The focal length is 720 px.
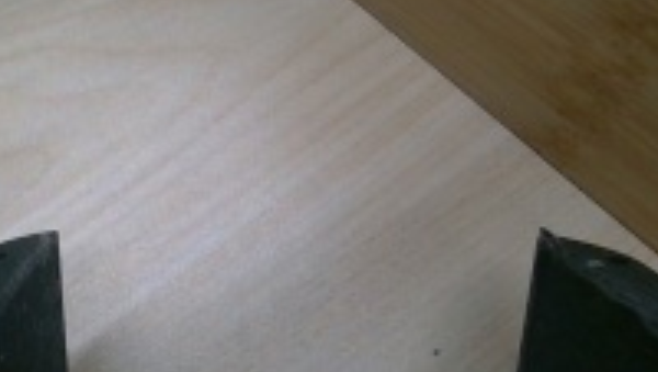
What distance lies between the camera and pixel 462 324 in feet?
0.368

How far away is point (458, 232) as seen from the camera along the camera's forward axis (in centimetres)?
12.2

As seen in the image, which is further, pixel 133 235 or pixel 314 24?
pixel 314 24

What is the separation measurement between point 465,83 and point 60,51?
78 mm

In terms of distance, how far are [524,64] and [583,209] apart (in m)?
0.026

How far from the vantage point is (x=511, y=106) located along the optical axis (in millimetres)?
132

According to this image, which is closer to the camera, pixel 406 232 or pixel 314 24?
pixel 406 232

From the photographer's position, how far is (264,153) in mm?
127

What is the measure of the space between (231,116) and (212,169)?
12mm

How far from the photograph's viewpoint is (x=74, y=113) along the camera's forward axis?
129 millimetres

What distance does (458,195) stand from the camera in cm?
12.6

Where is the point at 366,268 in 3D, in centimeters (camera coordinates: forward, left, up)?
(11.6, -0.6, -1.3)

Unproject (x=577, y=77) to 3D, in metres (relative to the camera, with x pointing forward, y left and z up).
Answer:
(0.119, -0.038, 0.016)

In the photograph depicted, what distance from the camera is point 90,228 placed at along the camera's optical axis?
0.116 metres

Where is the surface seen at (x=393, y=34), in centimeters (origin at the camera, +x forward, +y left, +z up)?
(14.6, -1.2, 2.9)

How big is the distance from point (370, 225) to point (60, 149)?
0.185ft

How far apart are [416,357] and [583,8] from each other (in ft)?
0.185

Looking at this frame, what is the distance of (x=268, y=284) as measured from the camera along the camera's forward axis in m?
0.113

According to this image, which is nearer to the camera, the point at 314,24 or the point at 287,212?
the point at 287,212

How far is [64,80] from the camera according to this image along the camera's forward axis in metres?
0.133
